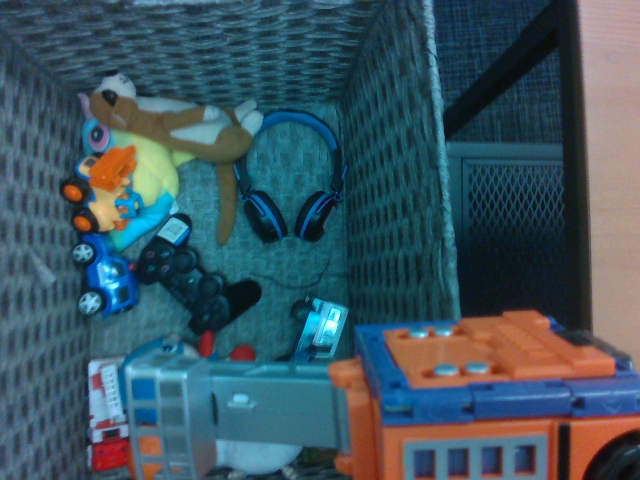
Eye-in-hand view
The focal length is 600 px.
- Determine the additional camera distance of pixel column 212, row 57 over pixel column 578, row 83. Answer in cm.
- Approx. 23.9 cm.
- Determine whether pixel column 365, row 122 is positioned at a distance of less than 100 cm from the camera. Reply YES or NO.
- YES.
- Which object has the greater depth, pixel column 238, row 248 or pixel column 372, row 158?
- Pixel column 238, row 248.
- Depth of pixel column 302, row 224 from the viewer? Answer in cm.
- Approx. 73.1 cm.
